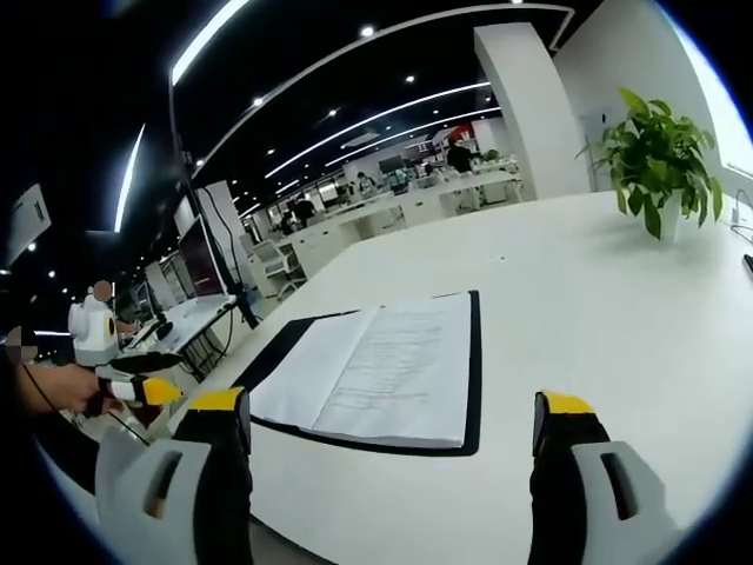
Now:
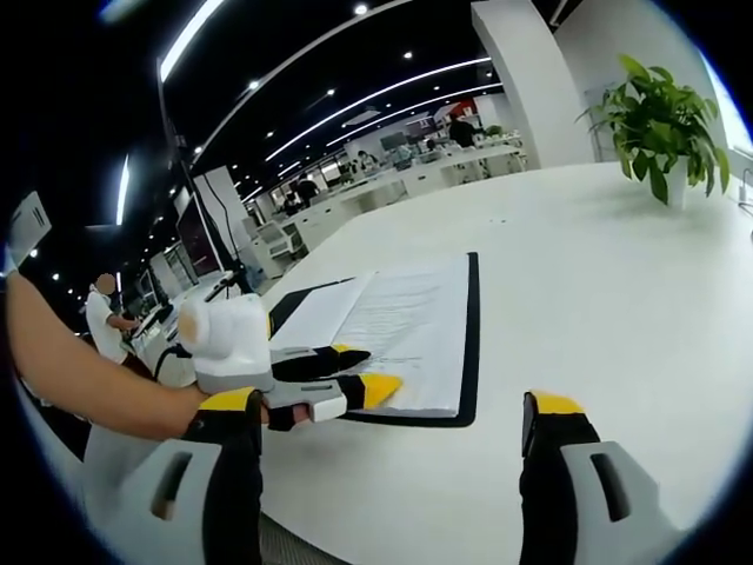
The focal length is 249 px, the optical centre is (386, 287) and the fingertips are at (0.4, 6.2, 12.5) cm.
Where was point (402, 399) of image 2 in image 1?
[411, 431]
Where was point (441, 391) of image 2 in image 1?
[447, 424]
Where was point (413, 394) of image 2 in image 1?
[421, 427]
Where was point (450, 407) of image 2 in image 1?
[456, 439]
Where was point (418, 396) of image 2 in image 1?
[425, 428]
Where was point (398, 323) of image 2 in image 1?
[404, 359]
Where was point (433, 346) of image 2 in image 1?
[438, 382]
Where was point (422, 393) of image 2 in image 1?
[429, 426]
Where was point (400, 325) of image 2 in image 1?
[406, 361]
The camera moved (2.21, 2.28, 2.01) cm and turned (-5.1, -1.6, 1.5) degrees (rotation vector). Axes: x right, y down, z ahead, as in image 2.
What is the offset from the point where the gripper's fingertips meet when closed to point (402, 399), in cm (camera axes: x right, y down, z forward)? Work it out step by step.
Same point in image 1: (411, 431)
Lens distortion: too large to triangulate
Depth ≈ 21.6 cm
Right of the camera ≈ 1.6 cm
Down from the camera ≈ 10.5 cm
From the fingertips = (right, down, depth) − fingertips = (1.6, 10.5, 21.6) − (0.4, 6.2, 12.5) = (1.2, 4.3, 9.1) cm
Between the fingers? no
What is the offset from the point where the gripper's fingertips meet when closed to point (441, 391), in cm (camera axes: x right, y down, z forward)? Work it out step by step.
Same point in image 1: (447, 424)
Lens distortion: too large to triangulate
Depth ≈ 20.7 cm
Right of the camera ≈ 5.0 cm
Down from the camera ≈ 9.3 cm
From the fingertips = (right, down, depth) − fingertips = (5.0, 9.3, 20.7) − (0.4, 6.2, 12.5) = (4.6, 3.1, 8.2) cm
Between the fingers? no
